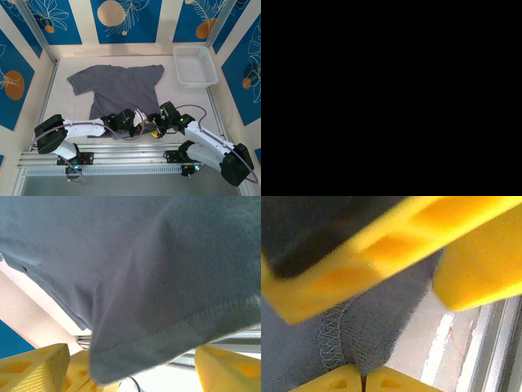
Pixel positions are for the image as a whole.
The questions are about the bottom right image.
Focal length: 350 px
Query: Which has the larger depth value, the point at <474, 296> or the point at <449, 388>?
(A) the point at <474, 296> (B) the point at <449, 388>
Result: B
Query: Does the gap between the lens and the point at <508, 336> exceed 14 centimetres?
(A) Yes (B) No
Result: A
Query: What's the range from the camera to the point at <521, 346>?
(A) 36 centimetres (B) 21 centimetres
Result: B
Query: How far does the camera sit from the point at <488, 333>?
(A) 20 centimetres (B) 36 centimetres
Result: A
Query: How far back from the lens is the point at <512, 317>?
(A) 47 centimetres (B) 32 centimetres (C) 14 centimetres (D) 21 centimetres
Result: D
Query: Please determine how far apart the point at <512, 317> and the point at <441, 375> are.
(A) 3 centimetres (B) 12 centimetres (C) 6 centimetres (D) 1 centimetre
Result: C
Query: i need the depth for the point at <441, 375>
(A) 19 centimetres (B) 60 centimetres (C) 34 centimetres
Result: A
